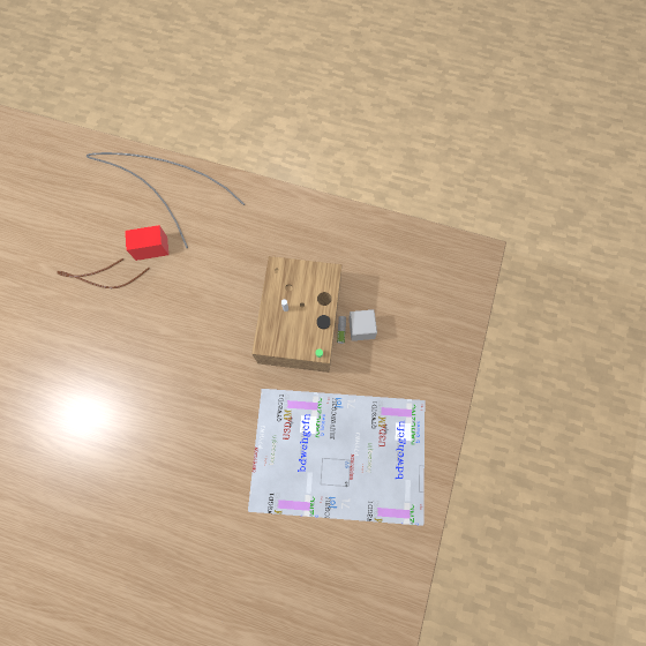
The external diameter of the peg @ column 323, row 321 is 2.4 centimetres.
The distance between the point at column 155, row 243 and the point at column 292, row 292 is 28.8 centimetres.
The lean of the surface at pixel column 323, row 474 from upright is 90 degrees.
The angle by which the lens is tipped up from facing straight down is 17 degrees.
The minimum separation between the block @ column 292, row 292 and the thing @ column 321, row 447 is 3.8 centimetres.
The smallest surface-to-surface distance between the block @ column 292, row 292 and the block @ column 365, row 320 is 2.4 centimetres.
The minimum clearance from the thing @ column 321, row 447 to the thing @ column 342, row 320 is 9.5 centimetres.
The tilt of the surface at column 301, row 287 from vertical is 90 degrees.
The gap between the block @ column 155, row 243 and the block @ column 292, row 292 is 21.2 centimetres.
